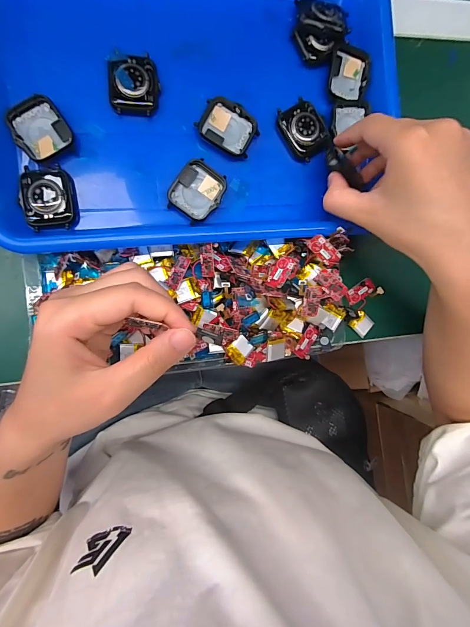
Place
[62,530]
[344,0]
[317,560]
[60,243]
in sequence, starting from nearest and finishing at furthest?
[317,560]
[60,243]
[62,530]
[344,0]

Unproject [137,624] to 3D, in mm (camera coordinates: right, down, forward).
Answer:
(-52, 164, 174)

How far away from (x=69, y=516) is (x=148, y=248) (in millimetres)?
235

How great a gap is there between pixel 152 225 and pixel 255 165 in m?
0.102

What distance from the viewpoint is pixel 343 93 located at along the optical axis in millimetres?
291

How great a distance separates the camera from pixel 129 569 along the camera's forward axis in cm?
19.8

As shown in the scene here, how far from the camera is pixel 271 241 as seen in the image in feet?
0.933

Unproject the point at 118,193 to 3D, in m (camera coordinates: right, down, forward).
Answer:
(-0.092, -0.095, 0.260)

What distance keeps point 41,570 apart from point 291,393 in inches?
11.28

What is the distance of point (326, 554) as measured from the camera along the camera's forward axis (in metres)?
0.201

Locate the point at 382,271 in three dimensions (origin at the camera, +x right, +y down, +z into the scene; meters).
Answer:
(0.142, -0.041, 0.317)

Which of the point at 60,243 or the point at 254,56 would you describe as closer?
the point at 60,243

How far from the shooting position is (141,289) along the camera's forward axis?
173mm

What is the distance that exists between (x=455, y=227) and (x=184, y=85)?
0.230 meters

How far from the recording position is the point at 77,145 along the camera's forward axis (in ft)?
0.819

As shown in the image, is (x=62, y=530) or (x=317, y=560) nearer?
(x=317, y=560)

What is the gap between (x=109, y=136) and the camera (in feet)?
0.841

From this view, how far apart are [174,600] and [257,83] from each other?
0.372 m

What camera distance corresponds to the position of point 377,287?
1.045 feet

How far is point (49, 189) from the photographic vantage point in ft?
0.794

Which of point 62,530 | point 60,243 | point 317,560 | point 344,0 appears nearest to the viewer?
point 317,560

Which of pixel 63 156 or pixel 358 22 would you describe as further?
pixel 358 22

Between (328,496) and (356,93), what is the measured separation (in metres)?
0.342
